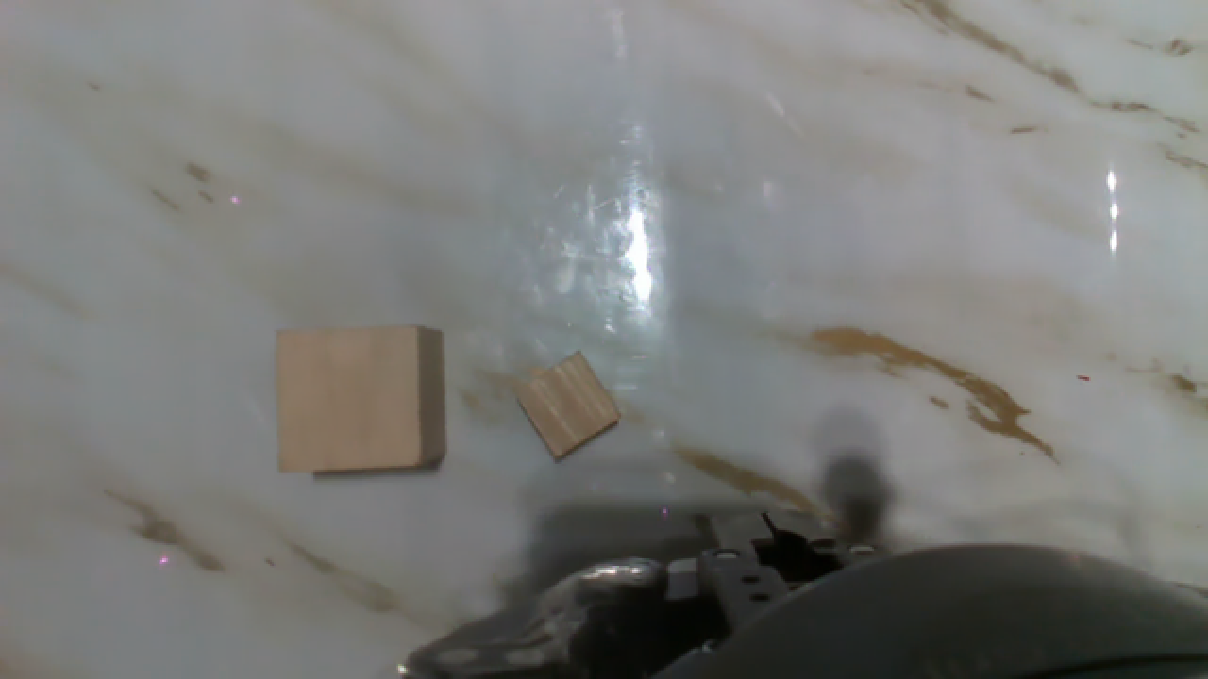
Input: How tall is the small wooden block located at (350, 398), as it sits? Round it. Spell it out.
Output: two inches
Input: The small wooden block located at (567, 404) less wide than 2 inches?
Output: yes
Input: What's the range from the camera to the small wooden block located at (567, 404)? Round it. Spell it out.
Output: fourteen inches
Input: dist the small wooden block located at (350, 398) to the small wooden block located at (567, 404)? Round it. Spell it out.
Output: three inches
